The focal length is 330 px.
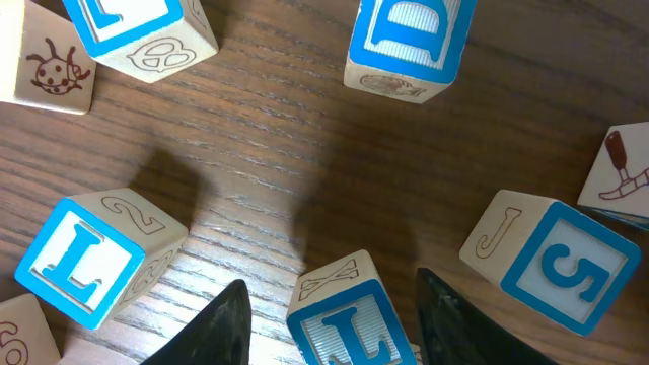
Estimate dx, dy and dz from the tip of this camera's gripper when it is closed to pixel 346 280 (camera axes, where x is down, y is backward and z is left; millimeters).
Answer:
(-5, -5, -8)

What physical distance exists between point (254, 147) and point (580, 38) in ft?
0.41

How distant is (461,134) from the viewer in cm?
12.0

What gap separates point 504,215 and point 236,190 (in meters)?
0.09

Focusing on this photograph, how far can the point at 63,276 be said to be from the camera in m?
0.10

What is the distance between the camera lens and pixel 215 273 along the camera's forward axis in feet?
0.41

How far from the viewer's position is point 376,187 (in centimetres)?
12.2

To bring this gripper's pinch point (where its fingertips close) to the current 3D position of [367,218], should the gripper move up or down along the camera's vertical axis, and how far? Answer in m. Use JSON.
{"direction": "up", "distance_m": 0.021}

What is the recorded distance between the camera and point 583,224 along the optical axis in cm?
9.0

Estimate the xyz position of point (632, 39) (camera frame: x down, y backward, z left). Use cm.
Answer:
(-5.0, -11.6, -11.1)

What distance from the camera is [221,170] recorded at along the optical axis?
122 mm

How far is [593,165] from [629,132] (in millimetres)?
15

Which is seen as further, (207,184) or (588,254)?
(207,184)

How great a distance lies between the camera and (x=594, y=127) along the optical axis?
4.66 inches

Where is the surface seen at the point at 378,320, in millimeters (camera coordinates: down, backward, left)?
(40, -94, -16)

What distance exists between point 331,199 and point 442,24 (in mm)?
66

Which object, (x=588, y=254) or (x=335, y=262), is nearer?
(x=588, y=254)

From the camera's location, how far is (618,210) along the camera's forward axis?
0.10 metres

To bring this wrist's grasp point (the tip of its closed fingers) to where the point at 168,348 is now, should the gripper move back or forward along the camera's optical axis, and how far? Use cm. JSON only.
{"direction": "back", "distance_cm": 3.5}

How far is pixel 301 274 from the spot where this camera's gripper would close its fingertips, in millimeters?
31

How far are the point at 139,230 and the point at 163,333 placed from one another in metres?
0.05

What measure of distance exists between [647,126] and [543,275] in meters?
0.06

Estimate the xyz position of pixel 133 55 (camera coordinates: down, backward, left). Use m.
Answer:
(-0.037, -0.097, 0.056)

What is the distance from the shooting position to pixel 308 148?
0.12m
